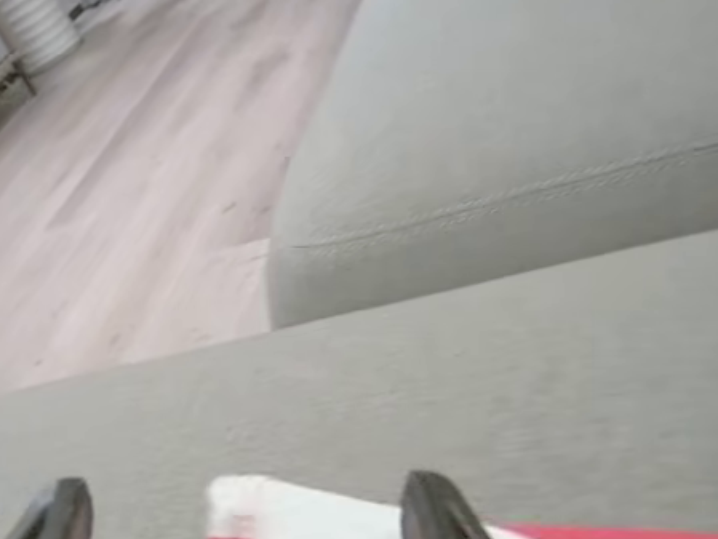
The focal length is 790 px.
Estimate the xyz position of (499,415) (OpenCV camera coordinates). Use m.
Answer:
(0.049, 0.051, 0.283)

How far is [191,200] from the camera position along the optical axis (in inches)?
62.33

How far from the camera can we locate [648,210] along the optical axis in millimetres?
492

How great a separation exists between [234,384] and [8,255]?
1.625m

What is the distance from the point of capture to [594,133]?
503 millimetres

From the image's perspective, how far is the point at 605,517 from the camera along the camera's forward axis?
232 mm

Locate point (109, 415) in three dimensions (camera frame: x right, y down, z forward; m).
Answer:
(-0.126, 0.072, 0.385)

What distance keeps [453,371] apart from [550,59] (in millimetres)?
313

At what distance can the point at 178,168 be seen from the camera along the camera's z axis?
68.98 inches

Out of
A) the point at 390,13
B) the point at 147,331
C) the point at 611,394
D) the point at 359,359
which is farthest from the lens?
the point at 147,331

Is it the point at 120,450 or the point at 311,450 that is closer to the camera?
the point at 311,450

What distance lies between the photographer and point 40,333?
1.412m

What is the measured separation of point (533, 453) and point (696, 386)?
2.11 inches

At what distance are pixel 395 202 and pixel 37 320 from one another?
1126mm

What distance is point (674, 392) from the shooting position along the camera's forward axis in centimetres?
26.5

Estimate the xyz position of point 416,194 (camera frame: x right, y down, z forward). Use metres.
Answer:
(0.035, -0.046, 0.538)

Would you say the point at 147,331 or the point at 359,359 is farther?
the point at 147,331

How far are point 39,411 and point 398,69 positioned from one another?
38.7 cm

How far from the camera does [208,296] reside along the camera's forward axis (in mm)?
1269

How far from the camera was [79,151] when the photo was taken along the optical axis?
2.178m

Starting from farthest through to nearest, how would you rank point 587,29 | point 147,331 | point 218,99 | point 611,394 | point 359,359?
point 218,99, point 147,331, point 587,29, point 359,359, point 611,394

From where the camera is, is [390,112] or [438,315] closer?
[438,315]
